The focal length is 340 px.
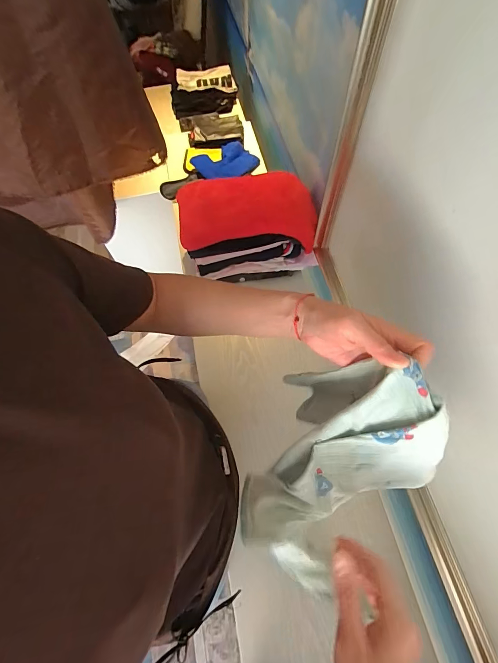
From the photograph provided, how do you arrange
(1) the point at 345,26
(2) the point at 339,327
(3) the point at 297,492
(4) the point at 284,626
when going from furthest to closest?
(4) the point at 284,626 > (1) the point at 345,26 > (3) the point at 297,492 > (2) the point at 339,327

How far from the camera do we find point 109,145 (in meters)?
0.562

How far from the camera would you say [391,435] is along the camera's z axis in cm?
30.5

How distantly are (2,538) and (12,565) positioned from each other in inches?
0.59

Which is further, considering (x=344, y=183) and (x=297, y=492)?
(x=344, y=183)

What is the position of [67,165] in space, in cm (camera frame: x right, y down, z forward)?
(-30.5, -28.1, 56.0)

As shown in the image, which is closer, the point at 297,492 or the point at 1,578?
the point at 1,578

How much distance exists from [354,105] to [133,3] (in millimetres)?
1218

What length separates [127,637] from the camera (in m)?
0.207

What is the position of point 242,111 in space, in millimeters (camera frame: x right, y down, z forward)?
(-22, -744, 1102)

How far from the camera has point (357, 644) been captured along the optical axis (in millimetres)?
257

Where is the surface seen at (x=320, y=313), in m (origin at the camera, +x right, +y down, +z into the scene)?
(0.073, -0.019, 0.338)

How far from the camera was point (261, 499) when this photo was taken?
39.2 centimetres

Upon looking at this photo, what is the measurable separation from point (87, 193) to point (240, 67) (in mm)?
923

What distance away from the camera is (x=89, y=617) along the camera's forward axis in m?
0.197

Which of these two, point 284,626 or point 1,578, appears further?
point 284,626

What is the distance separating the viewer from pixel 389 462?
320mm

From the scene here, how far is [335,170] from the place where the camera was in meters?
0.561

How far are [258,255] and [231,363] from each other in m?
0.245

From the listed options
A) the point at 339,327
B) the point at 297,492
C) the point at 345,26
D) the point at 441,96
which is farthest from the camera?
the point at 345,26

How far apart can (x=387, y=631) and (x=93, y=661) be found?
0.205m

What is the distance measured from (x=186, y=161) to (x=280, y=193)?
0.407 meters

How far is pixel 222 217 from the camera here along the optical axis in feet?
2.201
